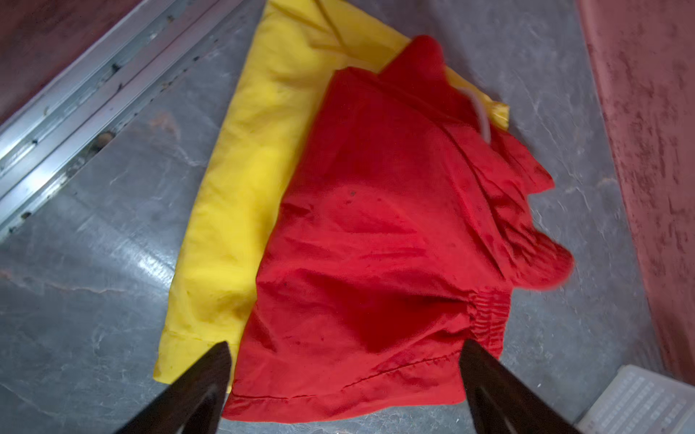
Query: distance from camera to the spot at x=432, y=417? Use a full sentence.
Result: Looking through the camera, the spot at x=432, y=417 is about 36 cm away.
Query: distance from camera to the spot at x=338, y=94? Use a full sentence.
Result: Looking through the camera, the spot at x=338, y=94 is about 19 cm away.
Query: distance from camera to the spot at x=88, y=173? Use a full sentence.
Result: Looking through the camera, the spot at x=88, y=173 is about 18 cm away.
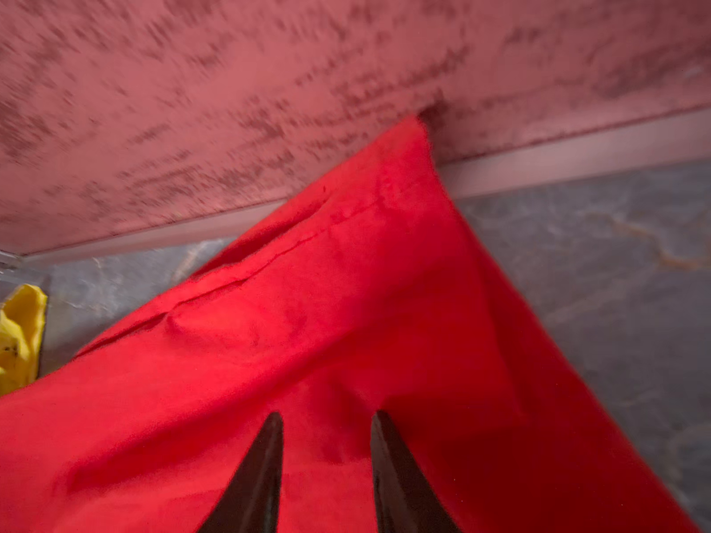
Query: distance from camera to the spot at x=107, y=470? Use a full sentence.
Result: Looking through the camera, the spot at x=107, y=470 is about 16 cm away.
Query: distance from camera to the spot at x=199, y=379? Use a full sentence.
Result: Looking through the camera, the spot at x=199, y=379 is about 16 cm away.
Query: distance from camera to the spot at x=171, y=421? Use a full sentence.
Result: Looking through the camera, the spot at x=171, y=421 is about 16 cm away.
